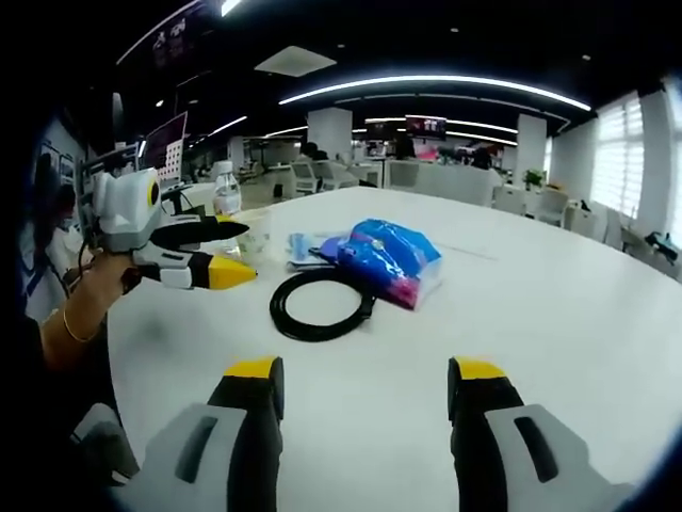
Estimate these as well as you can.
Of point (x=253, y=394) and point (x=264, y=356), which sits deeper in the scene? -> Point (x=264, y=356)
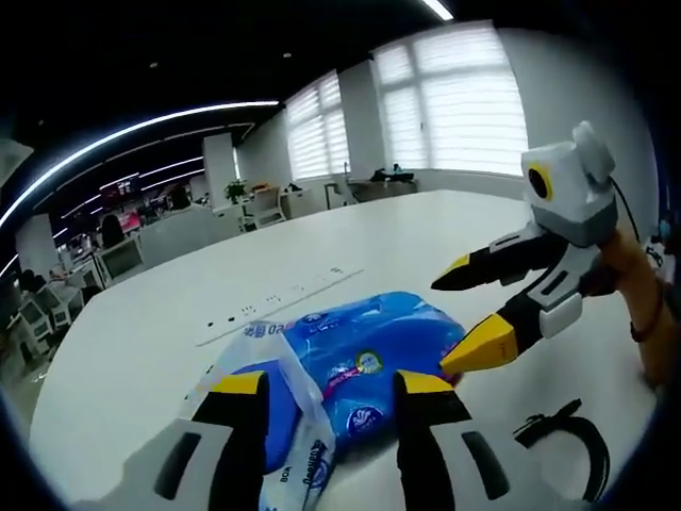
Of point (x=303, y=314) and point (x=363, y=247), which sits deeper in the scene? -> Point (x=363, y=247)
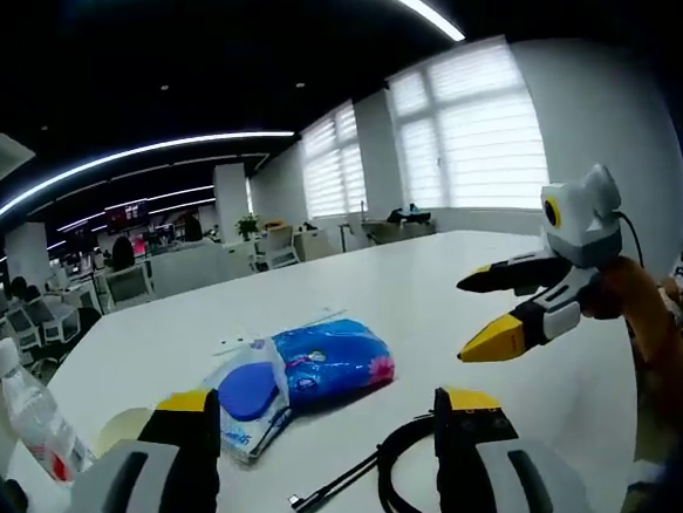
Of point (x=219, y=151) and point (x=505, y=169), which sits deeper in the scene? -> Point (x=219, y=151)
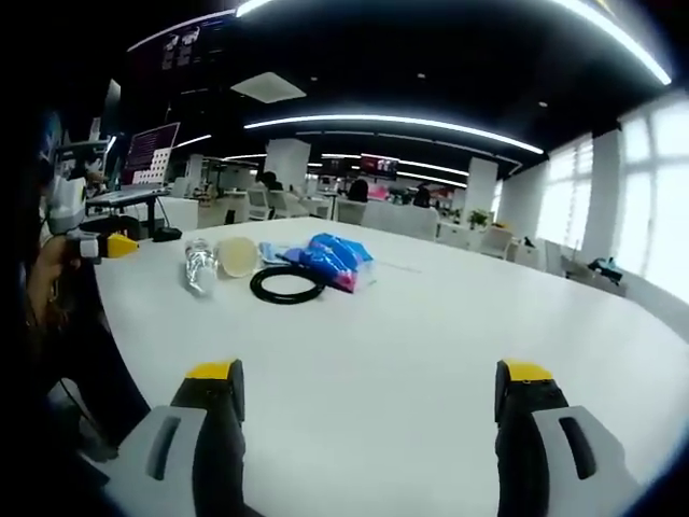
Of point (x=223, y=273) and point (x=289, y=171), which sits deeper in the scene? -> Point (x=289, y=171)
